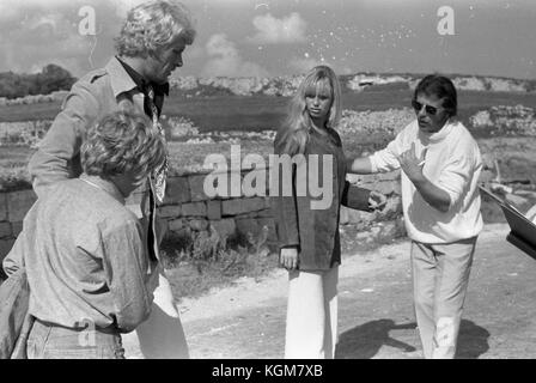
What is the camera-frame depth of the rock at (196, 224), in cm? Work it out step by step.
Opposite edges: (187, 224), (208, 224)
Real size across the view ≈ 19.8 cm
Apparent size = 208 - 187 = 21 px
Focal length ≈ 850 px
Depth = focal length * real size / apparent size = 850 * 19.8 / 21 = 801.4 cm
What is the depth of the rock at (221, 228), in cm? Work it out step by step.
Opposite edges: (210, 226), (236, 226)
Real size across the view ≈ 24.3 cm
Apparent size = 236 - 210 = 26 px
Depth = focal length * real size / apparent size = 850 * 24.3 / 26 = 794.4 cm
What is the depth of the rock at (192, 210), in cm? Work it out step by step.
Opposite edges: (181, 209), (206, 209)
Real size across the view ≈ 24.0 cm
Apparent size = 206 - 181 = 25 px
Depth = focal length * real size / apparent size = 850 * 24.0 / 25 = 816.0 cm
